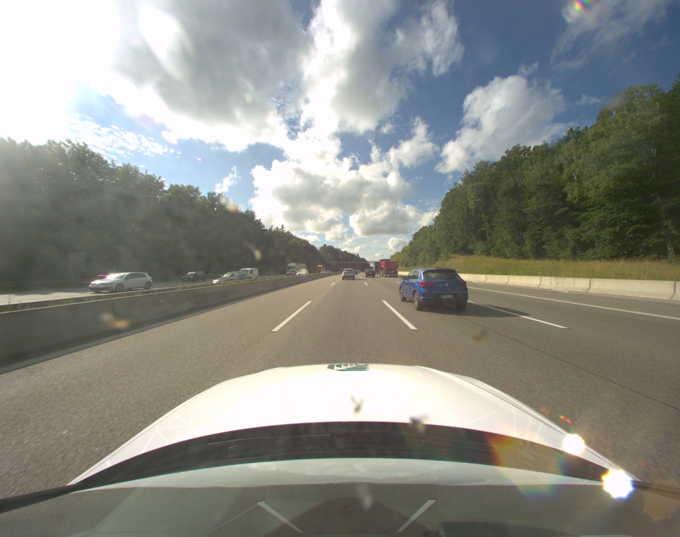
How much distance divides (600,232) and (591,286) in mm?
20113

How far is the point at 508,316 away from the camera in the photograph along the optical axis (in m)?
7.76

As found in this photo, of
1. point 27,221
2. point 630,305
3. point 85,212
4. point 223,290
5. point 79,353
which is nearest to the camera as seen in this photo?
point 79,353

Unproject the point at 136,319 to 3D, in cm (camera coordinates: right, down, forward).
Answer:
(-599, 149, 731)

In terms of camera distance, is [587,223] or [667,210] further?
[587,223]

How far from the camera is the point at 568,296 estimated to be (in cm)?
1277

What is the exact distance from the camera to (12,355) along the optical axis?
181 inches

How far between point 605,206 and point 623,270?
48.9 feet

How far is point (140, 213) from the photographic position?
47010mm

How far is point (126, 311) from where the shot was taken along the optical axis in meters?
7.17

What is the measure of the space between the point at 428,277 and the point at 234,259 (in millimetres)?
77875

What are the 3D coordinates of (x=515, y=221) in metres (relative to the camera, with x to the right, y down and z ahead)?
(30.08, -7.81, 44.71)

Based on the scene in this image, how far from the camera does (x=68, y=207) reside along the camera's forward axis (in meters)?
36.1

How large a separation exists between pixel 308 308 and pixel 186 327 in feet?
14.0

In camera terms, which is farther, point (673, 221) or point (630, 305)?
point (673, 221)

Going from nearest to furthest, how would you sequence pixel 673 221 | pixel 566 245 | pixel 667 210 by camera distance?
pixel 667 210 < pixel 673 221 < pixel 566 245

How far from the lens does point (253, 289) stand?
16.6 m

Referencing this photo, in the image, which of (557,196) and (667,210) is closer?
(667,210)

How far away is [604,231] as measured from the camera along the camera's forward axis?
2568 cm

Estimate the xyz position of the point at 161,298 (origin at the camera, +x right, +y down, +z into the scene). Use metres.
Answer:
(-6.20, 1.07, 8.63)

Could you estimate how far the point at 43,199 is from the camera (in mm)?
34557

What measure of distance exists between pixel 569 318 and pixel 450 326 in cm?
394

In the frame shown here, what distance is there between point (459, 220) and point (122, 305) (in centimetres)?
6184
